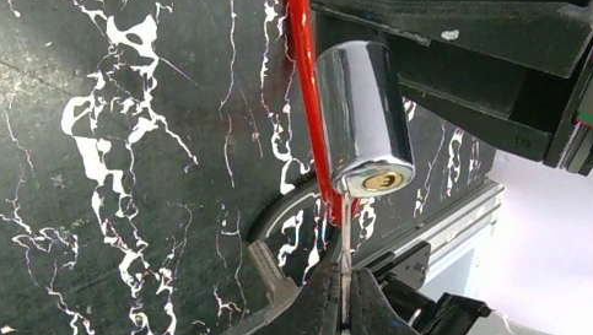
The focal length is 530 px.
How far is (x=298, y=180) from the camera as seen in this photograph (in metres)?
0.430

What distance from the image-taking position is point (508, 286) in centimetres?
79.1

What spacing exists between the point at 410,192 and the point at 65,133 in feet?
1.234

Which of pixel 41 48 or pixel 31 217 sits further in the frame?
pixel 31 217

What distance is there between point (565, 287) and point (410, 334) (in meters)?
0.739

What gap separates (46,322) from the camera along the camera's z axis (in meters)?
0.313

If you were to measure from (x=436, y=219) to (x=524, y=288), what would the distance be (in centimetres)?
24.6

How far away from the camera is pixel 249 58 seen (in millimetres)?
352

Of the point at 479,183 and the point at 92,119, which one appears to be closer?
the point at 92,119

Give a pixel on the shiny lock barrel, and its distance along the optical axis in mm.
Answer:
(367, 117), 144 mm

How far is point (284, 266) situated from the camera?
0.456 m

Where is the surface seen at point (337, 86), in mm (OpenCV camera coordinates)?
(12, -23, 152)

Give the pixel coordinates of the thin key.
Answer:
[345,249]

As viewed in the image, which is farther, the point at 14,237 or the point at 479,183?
the point at 479,183

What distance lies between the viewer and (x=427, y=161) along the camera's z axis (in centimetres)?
57.3

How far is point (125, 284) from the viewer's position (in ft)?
1.129

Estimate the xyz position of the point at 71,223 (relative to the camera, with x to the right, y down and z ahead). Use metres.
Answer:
(-0.122, 0.032, 0.304)

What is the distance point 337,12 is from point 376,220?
399mm

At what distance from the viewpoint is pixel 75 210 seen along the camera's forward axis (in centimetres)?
30.3
